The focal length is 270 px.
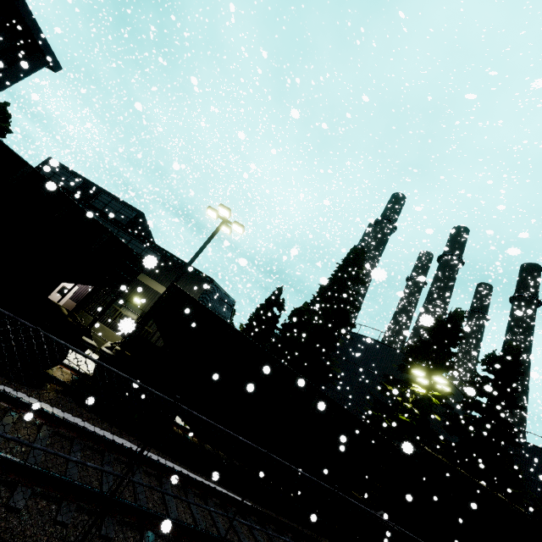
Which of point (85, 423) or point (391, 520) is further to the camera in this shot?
point (391, 520)

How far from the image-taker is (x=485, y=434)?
48.5ft

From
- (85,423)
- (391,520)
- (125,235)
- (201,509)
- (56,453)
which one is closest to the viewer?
(56,453)

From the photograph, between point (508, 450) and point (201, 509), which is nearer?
point (201, 509)

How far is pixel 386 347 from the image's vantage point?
2636 cm

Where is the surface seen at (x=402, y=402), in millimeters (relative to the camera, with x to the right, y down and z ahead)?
(8830, 8830, 18172)

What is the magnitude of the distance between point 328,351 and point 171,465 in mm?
17884

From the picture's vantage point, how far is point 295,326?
26.1 m

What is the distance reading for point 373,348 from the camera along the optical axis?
87.5 ft

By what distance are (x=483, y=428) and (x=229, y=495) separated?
20807 mm

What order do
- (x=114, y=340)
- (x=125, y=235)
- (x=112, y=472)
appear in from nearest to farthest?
(x=112, y=472)
(x=114, y=340)
(x=125, y=235)

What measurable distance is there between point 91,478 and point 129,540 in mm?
1459

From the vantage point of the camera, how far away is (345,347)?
27891 mm

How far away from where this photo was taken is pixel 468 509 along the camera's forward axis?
12102 millimetres

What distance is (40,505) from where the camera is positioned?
150 inches

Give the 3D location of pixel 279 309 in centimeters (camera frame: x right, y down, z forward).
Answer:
(67, 292, 2056)

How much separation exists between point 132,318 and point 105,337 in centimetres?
181

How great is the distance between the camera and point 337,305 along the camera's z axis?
2377cm

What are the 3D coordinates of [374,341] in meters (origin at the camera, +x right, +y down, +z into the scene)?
(10.33, 7.04, 26.98)

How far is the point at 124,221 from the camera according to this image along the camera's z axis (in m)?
23.6

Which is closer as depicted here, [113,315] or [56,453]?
[56,453]

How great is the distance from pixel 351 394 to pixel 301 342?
6.86 m

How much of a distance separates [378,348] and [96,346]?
81.4 feet
